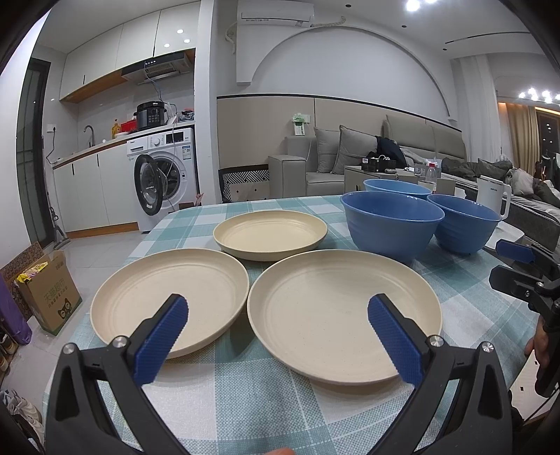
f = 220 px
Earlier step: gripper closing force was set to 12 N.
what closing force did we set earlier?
12 N
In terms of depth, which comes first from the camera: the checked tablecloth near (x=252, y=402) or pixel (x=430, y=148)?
Between the checked tablecloth near (x=252, y=402) and pixel (x=430, y=148), the one that comes first in depth is the checked tablecloth near (x=252, y=402).
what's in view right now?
Beige plates and blue bowls sit on a checked tablecloth between black and blue gripper fingers, with a washing machine, cabinets and a sofa in the room behind.
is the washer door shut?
No, it's open.
